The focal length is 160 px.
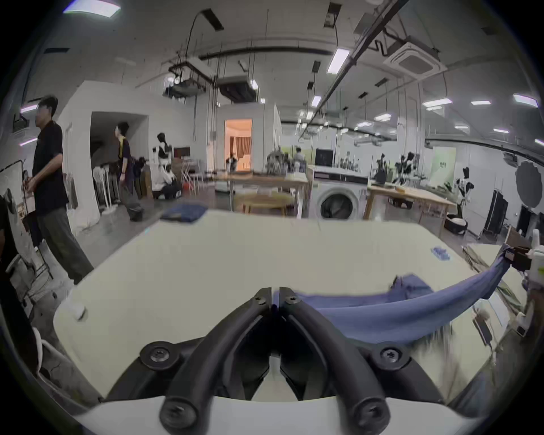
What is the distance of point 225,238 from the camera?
755mm

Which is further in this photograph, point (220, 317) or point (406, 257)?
point (406, 257)

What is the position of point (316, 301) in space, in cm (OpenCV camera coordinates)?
(13.4, 25.5, 43.8)

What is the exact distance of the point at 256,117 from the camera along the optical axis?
5.481 meters

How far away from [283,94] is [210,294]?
9.216 m

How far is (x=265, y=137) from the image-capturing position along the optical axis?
581.1cm

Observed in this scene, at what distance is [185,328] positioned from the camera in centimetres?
31.3

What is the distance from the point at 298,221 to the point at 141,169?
4.537 metres

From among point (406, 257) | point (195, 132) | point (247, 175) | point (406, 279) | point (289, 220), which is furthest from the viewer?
point (195, 132)

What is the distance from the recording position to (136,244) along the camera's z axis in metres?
0.603

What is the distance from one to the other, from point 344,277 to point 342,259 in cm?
12.0

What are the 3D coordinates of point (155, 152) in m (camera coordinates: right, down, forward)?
(-2.500, -1.411, 2.706)

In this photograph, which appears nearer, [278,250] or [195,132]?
[278,250]

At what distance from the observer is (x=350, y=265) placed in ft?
1.977

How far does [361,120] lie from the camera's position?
6.677m

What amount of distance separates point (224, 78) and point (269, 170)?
15.170 ft

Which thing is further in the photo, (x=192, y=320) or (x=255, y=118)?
(x=255, y=118)

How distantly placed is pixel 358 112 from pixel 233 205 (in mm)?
8757

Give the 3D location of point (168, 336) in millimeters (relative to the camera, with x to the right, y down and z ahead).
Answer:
(-260, 298, 277)

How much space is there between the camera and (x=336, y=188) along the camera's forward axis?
1469 millimetres

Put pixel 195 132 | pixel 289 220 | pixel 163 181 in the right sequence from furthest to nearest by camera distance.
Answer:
pixel 195 132
pixel 163 181
pixel 289 220

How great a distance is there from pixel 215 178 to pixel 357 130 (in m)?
8.357

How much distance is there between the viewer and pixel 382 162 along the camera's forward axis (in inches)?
211.56
